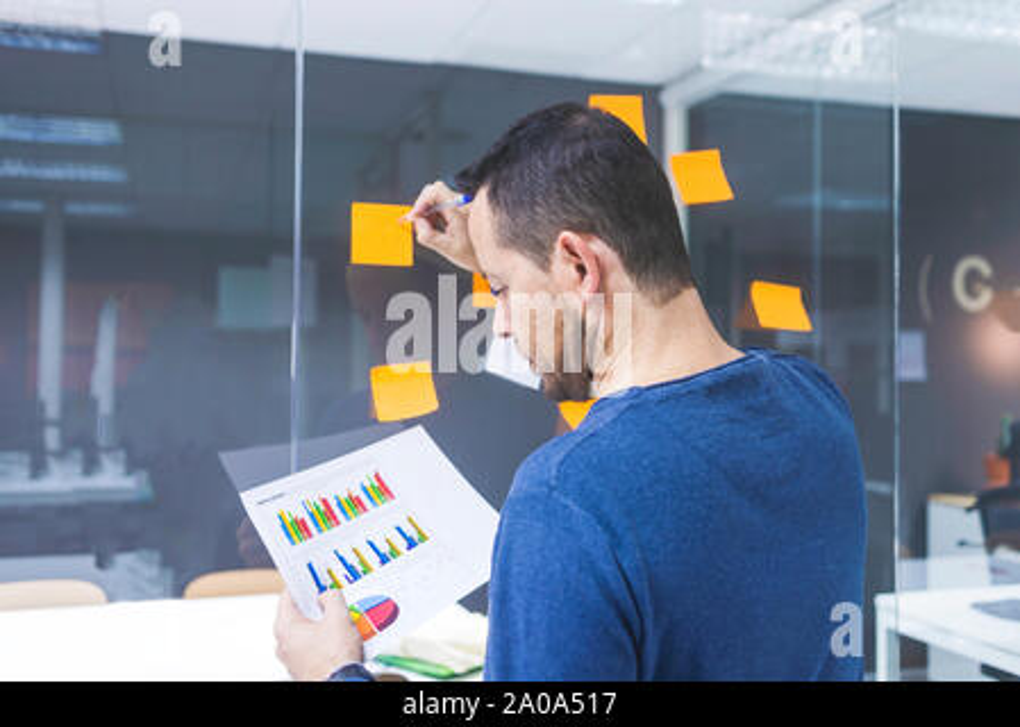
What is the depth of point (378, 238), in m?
1.288
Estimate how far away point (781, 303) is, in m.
1.566
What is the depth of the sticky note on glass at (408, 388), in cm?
146.1
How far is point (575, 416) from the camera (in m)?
1.446
